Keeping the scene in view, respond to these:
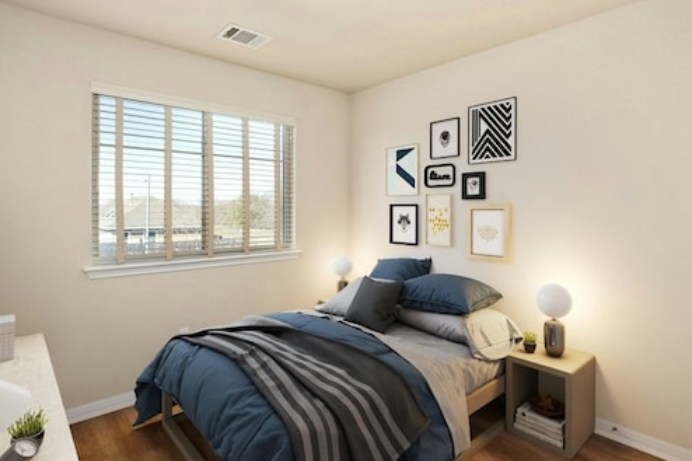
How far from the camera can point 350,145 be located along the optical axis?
447cm

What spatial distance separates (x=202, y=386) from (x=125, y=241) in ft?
5.09

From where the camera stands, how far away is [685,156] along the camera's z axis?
2.20 metres

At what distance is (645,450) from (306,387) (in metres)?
2.13

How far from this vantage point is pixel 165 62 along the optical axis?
3291mm

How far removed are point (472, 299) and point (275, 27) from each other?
2.32 m

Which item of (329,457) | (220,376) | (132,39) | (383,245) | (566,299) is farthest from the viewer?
(383,245)

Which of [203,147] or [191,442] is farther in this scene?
[203,147]

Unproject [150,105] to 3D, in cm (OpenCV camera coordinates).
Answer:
(-147, -95, 327)

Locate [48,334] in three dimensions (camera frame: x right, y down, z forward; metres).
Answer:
(-1.96, 0.69, 2.91)

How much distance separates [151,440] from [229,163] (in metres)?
2.14

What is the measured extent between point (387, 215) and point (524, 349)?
1.83 metres

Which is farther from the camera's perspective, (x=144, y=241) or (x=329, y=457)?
(x=144, y=241)

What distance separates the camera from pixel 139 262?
3.28 metres

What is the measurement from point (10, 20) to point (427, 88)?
294 centimetres

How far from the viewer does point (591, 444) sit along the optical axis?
2474mm

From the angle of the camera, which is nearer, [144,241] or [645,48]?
[645,48]

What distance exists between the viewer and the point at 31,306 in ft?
9.35

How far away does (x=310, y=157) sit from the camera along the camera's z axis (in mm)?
4185

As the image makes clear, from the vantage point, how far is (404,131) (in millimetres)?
3848

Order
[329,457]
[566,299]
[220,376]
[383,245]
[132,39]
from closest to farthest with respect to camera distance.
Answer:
[329,457], [220,376], [566,299], [132,39], [383,245]

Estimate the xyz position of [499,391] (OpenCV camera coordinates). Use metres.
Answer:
(1.01, 1.05, 2.64)

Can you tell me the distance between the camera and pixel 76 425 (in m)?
2.96
